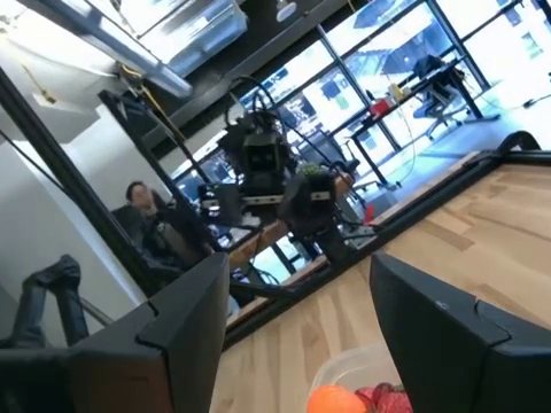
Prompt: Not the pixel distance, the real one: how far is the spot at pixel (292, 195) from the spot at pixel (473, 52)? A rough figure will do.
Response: 4.5 m.

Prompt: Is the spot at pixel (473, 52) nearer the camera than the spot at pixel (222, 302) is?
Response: No.

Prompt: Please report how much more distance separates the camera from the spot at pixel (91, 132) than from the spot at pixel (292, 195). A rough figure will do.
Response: 3.3 m.

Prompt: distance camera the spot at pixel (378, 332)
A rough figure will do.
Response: 0.5 m.

